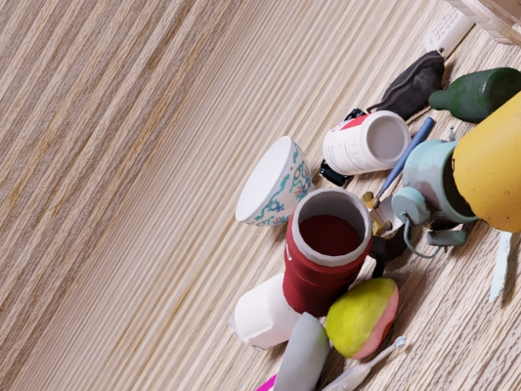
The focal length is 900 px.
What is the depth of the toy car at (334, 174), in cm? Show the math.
Edge pixels: (355, 107), (336, 186)
Real size across the view: about 11.0 cm
Size in the image = sqrt((355 - 336)^2 + (186 - 107)^2) = 81 px
Depth = focal length * real size / size in the image = 900 * 11.0 / 81 = 122.2 cm
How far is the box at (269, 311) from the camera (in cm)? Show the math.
Edge pixels: (239, 339), (300, 313)
Real size across the view: about 8.2 cm
Size in the image = sqrt((300 - 239)^2 + (339 - 313)^2) = 66 px
Depth = focal length * real size / size in the image = 900 * 8.2 / 66 = 111.8 cm
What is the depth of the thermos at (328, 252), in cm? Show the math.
Edge pixels: (352, 193), (293, 310)
Real size across the view: about 13.8 cm
Size in the image = sqrt((352 - 293)^2 + (310 - 193)^2) = 131 px
Depth = focal length * real size / size in the image = 900 * 13.8 / 131 = 94.8 cm
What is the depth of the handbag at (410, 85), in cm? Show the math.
Edge pixels: (437, 50), (381, 110)
Real size across the view: about 10.3 cm
Size in the image = sqrt((437 - 381)^2 + (110 - 50)^2) = 82 px
Depth = focal length * real size / size in the image = 900 * 10.3 / 82 = 113.0 cm
